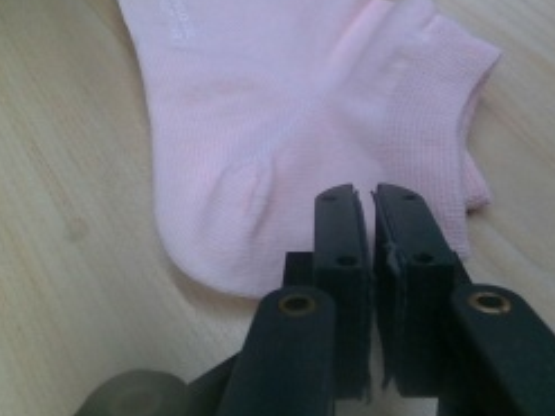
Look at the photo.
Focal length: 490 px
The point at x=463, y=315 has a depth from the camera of 0.061 m.
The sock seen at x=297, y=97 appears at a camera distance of 0.125 m.
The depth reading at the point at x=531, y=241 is 0.114 m.
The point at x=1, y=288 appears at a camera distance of 0.116 m.
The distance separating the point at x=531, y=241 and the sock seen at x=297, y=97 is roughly 0.068 m.
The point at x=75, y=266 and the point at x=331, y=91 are 0.075 m apart.
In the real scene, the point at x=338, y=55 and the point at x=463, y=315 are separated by 0.094 m, point to point.
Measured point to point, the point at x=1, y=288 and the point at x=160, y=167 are 0.044 m apart.
